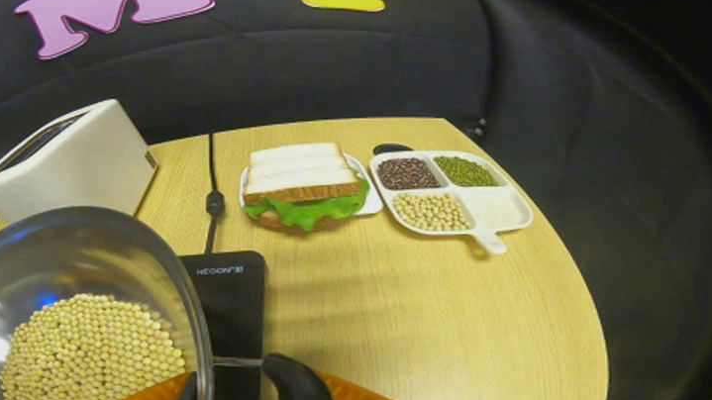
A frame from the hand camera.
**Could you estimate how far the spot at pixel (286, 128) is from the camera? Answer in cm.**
about 44.8 cm

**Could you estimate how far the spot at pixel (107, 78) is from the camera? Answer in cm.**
about 42.5 cm

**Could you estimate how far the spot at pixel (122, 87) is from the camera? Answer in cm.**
about 45.7 cm

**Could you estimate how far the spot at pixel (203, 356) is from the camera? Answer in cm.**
about 8.6 cm

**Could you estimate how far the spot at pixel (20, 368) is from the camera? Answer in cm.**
about 6.7 cm

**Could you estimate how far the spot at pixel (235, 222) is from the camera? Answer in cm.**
about 27.3 cm

